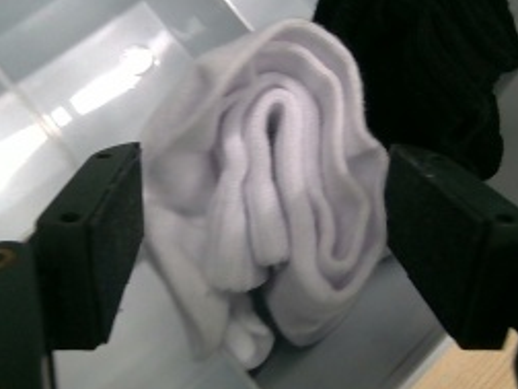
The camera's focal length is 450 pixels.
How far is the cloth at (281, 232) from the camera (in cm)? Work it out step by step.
Real size ≈ 7.4 cm
Endpoints: (207, 53), (324, 335)
Apparent size = √((324 - 207)² + (335 - 53)²) = 305 px
Depth = focal length · real size / apparent size = 450 · 7.4 / 305 = 10.9 cm
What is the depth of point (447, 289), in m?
0.075
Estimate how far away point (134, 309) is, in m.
0.160
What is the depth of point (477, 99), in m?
0.101
